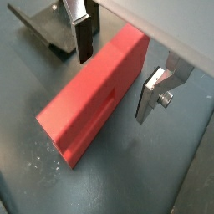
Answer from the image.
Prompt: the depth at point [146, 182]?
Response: Maybe 5.5 inches.

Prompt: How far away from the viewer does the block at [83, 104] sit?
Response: Somewhere near 4.2 inches.

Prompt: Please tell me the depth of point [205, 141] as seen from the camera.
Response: Around 5.8 inches.

